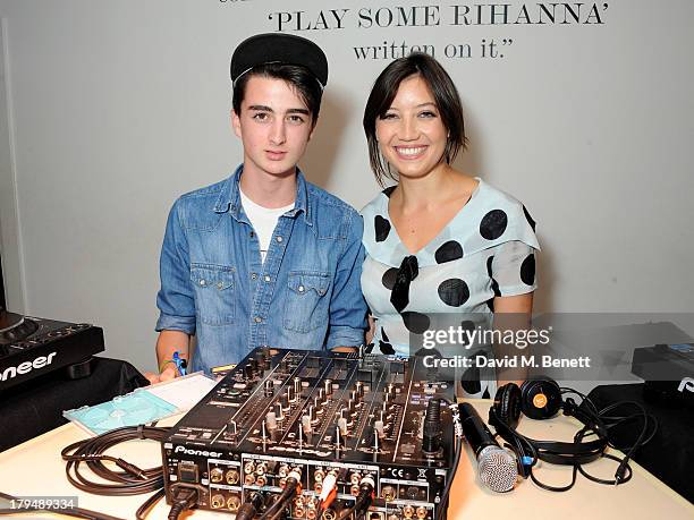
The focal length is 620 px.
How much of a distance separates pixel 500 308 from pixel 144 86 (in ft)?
5.88

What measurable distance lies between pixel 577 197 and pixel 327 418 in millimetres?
1740

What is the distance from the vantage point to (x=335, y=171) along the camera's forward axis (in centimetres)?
250

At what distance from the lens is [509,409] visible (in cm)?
121

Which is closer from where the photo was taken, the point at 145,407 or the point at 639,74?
the point at 145,407

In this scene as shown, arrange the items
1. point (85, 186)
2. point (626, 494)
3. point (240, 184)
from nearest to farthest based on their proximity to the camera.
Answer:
point (626, 494), point (240, 184), point (85, 186)

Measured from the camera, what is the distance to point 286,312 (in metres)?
1.72

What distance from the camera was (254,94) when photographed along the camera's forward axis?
165 centimetres

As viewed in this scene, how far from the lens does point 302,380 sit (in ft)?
3.86

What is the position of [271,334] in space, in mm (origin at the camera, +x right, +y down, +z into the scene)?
(-209, 208, 1722)

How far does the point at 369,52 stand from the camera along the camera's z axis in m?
2.40

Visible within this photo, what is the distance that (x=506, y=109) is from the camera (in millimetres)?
2367

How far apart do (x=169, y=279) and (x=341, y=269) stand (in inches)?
19.4

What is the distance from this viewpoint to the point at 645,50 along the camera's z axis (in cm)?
229

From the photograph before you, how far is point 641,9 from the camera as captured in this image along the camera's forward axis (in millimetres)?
2281

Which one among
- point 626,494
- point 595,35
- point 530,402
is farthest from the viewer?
point 595,35

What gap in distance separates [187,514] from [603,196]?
78.9 inches

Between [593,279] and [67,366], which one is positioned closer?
[67,366]

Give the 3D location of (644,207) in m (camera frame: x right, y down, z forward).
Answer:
(1.15, -0.20, 2.40)

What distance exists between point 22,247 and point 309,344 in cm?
183

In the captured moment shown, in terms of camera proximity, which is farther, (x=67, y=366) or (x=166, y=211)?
(x=166, y=211)

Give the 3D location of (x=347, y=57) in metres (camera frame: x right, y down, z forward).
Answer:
(0.00, -0.79, 2.41)

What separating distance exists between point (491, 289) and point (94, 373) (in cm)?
99
